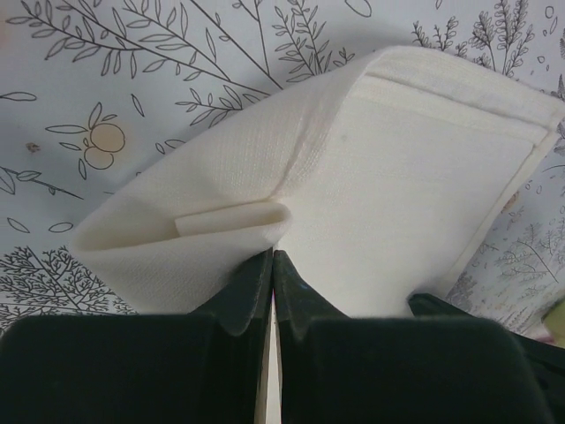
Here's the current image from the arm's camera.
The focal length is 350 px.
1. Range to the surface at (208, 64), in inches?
The camera is 4.2 inches from the surface at (208, 64).
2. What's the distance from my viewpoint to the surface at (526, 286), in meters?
Around 0.336 meters.
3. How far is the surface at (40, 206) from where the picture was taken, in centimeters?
The camera is 11.2 centimeters from the surface at (40, 206).
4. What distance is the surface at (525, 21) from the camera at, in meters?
It's roughly 0.144 meters from the lens.
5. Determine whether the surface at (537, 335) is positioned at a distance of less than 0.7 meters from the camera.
Yes
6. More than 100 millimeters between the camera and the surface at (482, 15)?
Yes
